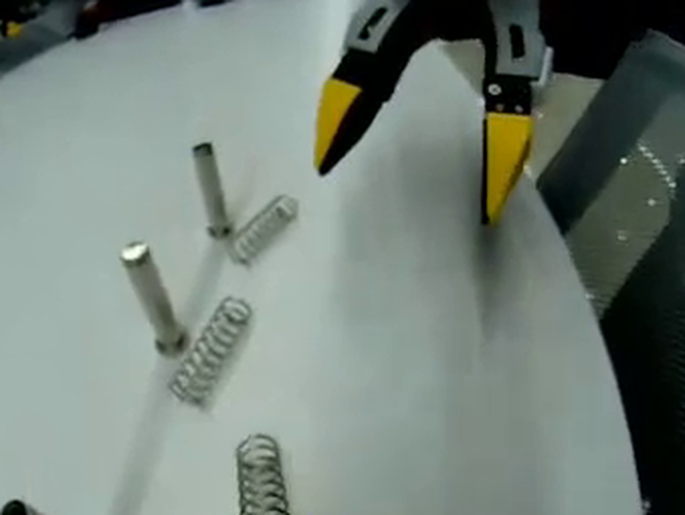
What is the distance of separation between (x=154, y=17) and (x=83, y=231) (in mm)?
1325

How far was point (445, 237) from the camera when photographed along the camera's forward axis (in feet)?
0.829

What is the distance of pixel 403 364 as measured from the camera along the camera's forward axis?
0.183 metres

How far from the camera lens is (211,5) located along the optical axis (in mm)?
1215

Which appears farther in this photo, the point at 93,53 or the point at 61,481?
the point at 93,53

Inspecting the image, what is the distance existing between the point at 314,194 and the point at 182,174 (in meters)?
0.107

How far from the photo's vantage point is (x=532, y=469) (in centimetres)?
14.6

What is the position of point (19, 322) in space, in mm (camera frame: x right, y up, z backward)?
(-185, -31, -195)

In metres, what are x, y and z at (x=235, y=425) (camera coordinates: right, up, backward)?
(-0.042, -0.067, -0.158)

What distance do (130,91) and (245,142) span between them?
28.5cm

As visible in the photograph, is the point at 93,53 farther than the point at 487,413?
Yes

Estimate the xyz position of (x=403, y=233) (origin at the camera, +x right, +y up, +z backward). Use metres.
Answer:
(0.036, 0.015, -0.253)

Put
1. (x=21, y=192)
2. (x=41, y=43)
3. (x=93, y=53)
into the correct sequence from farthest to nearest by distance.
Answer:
(x=41, y=43)
(x=93, y=53)
(x=21, y=192)

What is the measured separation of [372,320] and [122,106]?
435mm

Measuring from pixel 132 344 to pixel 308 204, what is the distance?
0.140m

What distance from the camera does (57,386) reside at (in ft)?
0.540

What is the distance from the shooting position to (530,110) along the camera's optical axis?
0.175m

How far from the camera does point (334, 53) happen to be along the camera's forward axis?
22.68 inches

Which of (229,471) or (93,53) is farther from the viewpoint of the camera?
(93,53)

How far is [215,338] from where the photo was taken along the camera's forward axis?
18.6 cm

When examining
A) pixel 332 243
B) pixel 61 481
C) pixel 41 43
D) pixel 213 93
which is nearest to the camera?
pixel 61 481

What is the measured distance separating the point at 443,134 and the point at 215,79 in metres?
0.301

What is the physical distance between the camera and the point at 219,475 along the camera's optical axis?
0.141 m
